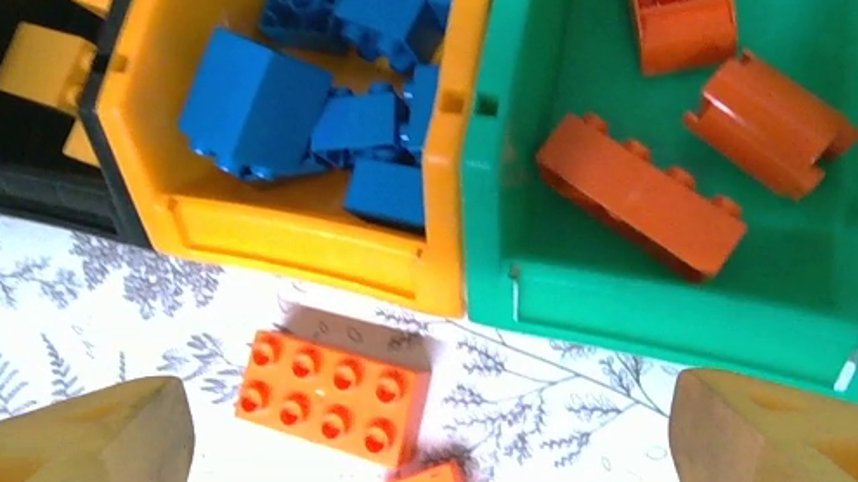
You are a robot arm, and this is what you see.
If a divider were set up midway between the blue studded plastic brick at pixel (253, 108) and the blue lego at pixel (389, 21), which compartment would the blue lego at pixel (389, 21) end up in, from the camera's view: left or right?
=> right
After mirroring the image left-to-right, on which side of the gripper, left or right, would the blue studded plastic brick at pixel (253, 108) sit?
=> right
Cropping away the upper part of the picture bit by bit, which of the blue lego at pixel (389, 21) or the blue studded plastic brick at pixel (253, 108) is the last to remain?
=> the blue studded plastic brick
